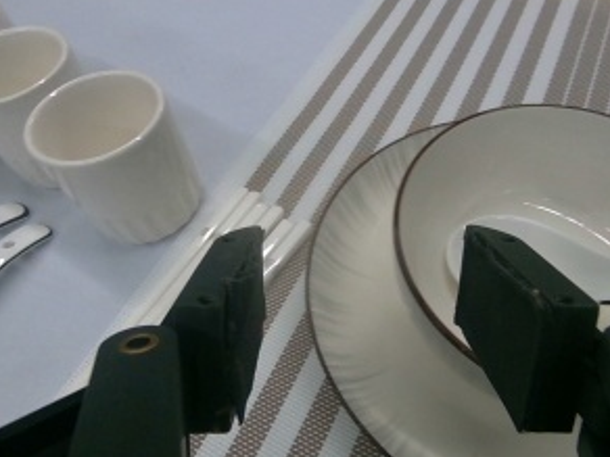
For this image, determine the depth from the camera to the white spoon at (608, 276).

~156 mm

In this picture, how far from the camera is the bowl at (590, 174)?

~180 mm

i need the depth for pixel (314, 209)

~249 mm

